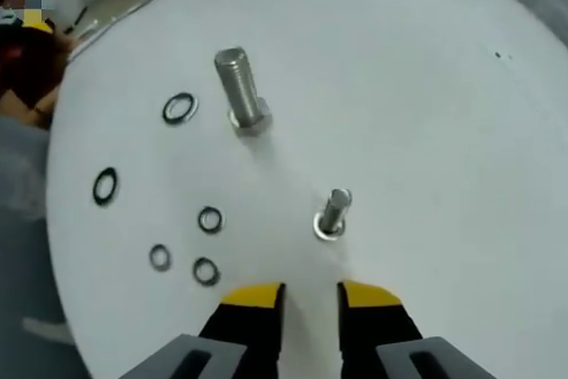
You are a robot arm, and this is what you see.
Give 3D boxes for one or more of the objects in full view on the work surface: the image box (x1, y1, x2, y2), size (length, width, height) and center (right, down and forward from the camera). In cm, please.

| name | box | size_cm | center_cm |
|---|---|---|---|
| silver metal bolt | [214, 47, 264, 129] | [2.0, 1.5, 6.7] | [-2.7, -6.0, 15.0] |

